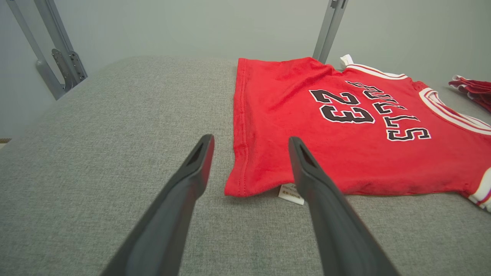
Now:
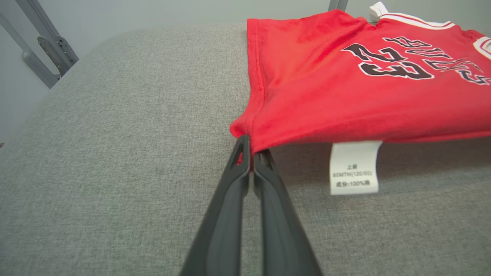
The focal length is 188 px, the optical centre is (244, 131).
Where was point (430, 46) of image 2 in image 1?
[382, 92]
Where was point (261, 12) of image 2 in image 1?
[255, 53]
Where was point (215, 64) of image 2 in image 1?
[208, 89]
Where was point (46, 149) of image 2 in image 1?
[60, 138]
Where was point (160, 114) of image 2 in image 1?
[158, 121]
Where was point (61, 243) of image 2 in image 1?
[64, 207]
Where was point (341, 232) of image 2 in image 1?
[283, 216]
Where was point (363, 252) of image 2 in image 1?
[297, 231]
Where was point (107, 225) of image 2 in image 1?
[105, 197]
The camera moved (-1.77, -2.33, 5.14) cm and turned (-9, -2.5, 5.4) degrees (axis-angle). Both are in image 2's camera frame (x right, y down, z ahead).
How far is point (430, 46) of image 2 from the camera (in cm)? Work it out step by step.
Match in image 1: (382, 92)
Lens distortion: too large to triangulate
Depth by eye ≈ 25.5 cm
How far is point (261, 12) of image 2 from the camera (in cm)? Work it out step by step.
Match in image 1: (255, 53)
Lens distortion: small
Without the rotation = (255, 53) rotated by (9, 2.5, -5.4) degrees = (255, 14)
Shift in x = 255 - 261 = -6 px, too small to triangulate
Depth by eye ≈ 61.1 cm
